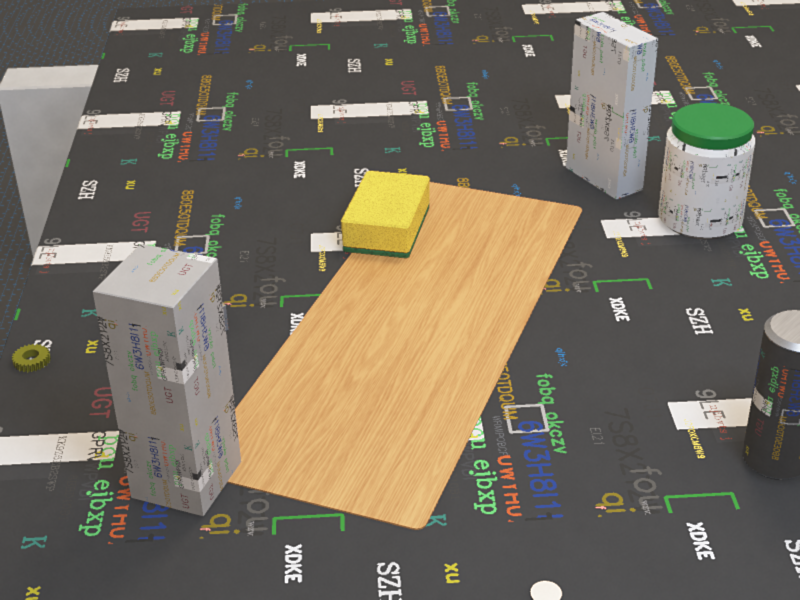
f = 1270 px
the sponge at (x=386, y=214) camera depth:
4 feet
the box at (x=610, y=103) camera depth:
4 feet
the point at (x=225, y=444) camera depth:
3 feet
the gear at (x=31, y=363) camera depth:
4 feet
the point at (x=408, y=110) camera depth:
5 feet
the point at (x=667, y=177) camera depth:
4 feet
